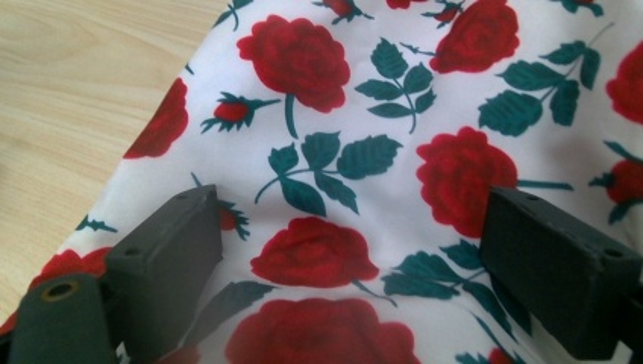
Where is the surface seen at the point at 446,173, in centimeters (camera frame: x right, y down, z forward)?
(3.6, -0.2, 9.6)

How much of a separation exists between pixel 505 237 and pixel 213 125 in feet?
0.28

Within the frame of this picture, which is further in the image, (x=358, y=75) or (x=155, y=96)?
(x=155, y=96)

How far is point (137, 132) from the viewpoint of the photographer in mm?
137

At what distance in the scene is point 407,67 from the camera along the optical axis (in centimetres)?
11.5

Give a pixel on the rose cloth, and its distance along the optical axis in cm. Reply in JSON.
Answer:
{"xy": [395, 129], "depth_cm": 10.2}

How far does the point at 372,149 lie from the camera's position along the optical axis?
0.329 feet

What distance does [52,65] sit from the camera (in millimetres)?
160

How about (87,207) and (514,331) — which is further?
(87,207)

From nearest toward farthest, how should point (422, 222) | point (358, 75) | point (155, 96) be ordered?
1. point (422, 222)
2. point (358, 75)
3. point (155, 96)

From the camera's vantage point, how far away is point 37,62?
0.532 ft

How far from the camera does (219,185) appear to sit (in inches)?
3.75

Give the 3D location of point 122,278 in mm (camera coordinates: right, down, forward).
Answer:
(-37, 18, 60)

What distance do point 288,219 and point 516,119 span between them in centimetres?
7.5

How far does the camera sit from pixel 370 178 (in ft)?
0.32

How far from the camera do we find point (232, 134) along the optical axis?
0.325 ft

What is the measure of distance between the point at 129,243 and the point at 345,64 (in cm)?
8.6
